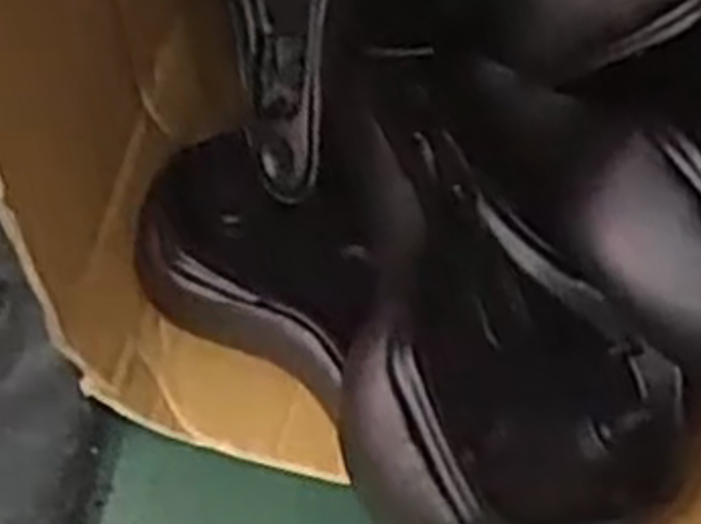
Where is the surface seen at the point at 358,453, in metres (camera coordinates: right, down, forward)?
(0.004, 0.085, 0.629)

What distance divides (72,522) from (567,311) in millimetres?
258

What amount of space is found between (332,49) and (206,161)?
178 millimetres

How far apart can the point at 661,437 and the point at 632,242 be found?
101 millimetres

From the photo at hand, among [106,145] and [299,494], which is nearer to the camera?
[299,494]

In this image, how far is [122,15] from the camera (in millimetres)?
881

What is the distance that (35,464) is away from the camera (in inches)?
26.99

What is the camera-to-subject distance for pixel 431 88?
86.6 cm

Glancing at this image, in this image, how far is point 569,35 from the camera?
0.68 m

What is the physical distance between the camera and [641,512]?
2.170 feet

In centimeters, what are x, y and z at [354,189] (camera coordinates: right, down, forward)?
(0.2, -3.6, 71.8)

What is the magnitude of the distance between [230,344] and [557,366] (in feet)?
0.55

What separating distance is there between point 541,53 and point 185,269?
20.1 centimetres

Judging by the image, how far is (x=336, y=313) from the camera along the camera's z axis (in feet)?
2.40

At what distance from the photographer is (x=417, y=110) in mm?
844

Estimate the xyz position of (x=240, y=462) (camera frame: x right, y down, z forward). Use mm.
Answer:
(-55, 101, 715)

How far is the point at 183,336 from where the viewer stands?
745 mm

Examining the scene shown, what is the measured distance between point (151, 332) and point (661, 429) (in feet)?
0.89

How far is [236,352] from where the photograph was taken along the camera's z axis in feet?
2.38
